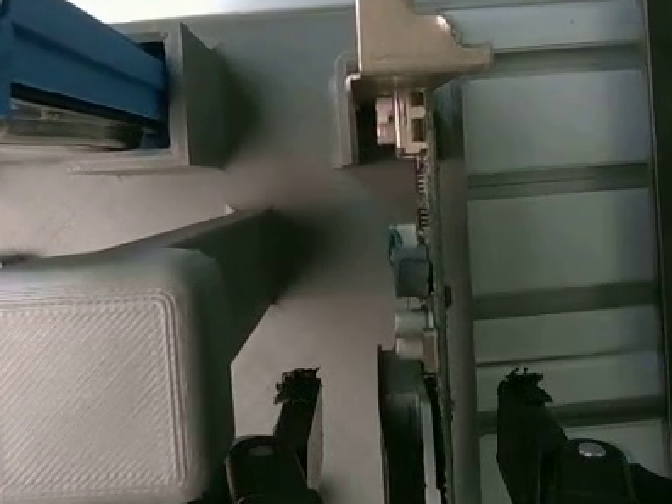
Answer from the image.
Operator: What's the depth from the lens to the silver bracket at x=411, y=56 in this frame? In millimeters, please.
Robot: 92 millimeters.
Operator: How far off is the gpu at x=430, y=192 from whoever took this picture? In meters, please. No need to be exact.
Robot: 0.14 meters.
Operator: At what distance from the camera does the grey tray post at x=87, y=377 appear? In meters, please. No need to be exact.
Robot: 0.08 meters.
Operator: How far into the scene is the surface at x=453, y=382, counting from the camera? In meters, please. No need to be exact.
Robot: 0.22 meters.
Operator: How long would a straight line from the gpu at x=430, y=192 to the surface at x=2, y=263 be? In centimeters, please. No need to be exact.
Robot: 15 centimeters.
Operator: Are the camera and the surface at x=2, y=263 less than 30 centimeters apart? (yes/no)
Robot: Yes.
